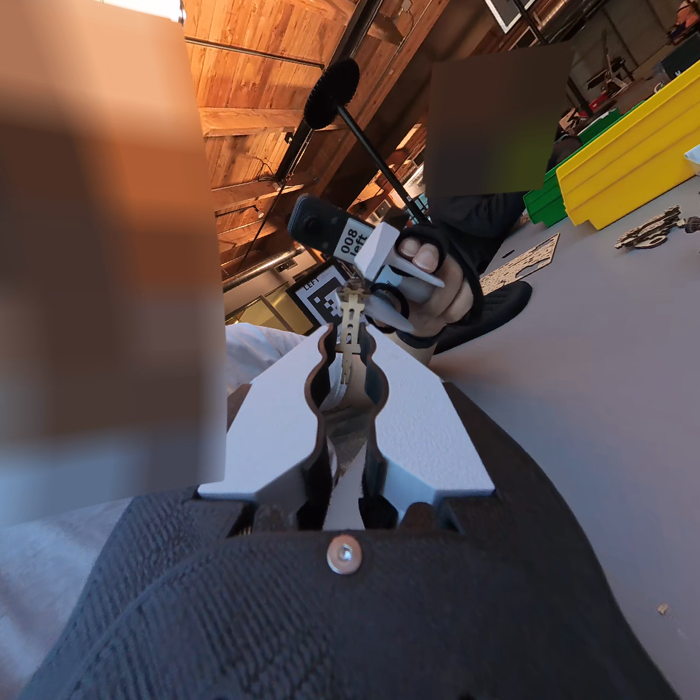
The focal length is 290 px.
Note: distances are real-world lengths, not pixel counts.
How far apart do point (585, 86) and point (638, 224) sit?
5.530m

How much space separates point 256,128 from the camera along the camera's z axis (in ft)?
11.502

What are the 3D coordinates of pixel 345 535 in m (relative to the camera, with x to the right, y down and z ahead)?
(-0.001, 0.033, 0.053)

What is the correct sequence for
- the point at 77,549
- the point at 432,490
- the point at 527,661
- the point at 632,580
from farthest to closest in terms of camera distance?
the point at 77,549, the point at 632,580, the point at 432,490, the point at 527,661

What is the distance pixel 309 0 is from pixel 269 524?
4103mm

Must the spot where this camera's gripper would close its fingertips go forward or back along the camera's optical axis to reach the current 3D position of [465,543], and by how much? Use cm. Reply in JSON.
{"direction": "back", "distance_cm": 10.2}

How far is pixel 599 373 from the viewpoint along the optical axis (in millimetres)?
221

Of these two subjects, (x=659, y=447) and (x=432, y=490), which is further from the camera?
(x=659, y=447)

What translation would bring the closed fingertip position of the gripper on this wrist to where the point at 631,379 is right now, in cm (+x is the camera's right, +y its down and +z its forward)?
(19.1, 3.3, 4.4)

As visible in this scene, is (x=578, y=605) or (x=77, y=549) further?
(x=77, y=549)

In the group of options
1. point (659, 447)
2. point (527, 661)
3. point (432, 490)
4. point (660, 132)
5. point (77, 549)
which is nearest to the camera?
point (527, 661)

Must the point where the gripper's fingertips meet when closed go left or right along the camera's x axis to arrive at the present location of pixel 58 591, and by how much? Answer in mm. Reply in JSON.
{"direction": "left", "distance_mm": 214}

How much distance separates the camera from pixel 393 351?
0.111m

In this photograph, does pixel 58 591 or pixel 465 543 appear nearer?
pixel 465 543

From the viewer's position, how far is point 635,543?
128 mm

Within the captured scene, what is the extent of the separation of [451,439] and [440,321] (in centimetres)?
19.7

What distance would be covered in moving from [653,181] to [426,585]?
1.956ft

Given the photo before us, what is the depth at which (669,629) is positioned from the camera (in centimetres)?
10.3

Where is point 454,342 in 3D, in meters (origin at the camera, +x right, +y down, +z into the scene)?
(0.168, -0.012, 0.472)

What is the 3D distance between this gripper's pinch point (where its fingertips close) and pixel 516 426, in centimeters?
17.5

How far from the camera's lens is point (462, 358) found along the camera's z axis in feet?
1.369

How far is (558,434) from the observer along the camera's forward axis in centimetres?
20.2

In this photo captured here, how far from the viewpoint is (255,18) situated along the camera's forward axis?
2.724 m

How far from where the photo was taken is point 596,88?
11.986 ft

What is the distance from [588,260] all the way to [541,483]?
45.9 centimetres

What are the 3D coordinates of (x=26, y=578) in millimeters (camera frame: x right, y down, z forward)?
(-235, 166, 213)

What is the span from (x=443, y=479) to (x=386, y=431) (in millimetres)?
18
